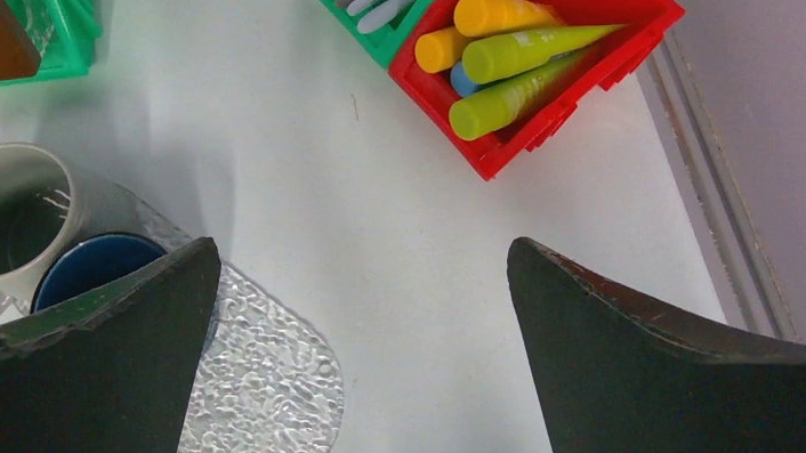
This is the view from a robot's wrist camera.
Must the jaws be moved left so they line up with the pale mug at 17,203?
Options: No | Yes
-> Yes
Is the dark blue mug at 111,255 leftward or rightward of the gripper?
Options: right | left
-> left
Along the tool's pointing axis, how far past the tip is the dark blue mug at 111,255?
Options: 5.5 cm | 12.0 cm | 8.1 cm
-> 8.1 cm
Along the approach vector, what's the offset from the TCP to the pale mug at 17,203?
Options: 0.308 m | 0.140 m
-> 0.140 m
